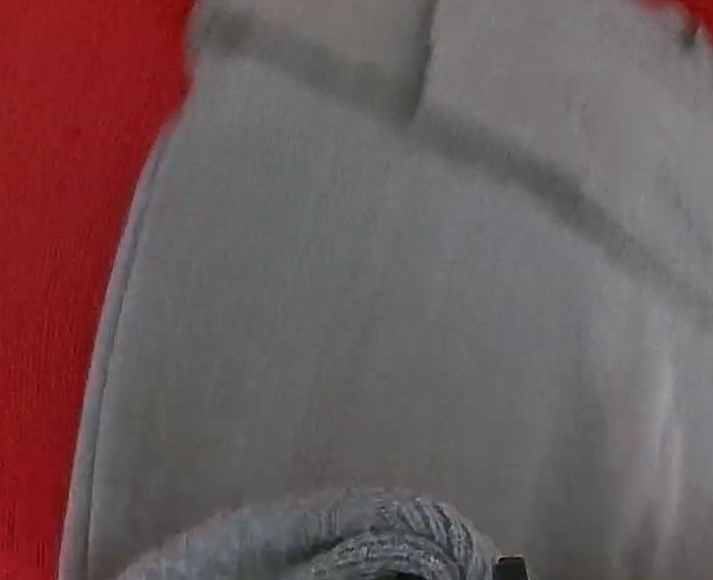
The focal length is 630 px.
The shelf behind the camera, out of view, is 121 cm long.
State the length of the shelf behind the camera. The shelf is 121 cm long.
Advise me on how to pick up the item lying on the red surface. Pinch a fold or an edge of the soft fabric and lift slowly so it doesn't bunch up or slip.
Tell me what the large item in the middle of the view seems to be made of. It seems to be made of soft woven or knitted fabric.
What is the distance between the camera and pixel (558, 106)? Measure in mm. Looks like 299 mm.
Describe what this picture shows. A close-up of a grey piece of fabric with seams, lying against a red background, with a bunched ribbed grey piece at the bottom edge.
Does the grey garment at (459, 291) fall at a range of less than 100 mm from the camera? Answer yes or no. no
